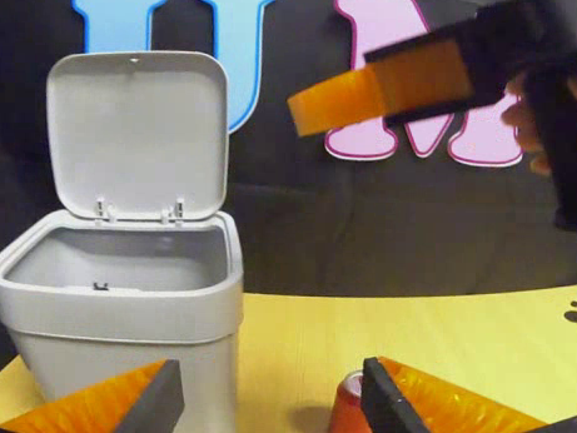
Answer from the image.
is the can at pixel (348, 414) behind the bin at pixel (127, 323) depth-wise Yes.
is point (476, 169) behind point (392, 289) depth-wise No.
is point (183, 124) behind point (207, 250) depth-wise No.
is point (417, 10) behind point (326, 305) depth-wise No.
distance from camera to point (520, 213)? I'd estimate 0.69 m.
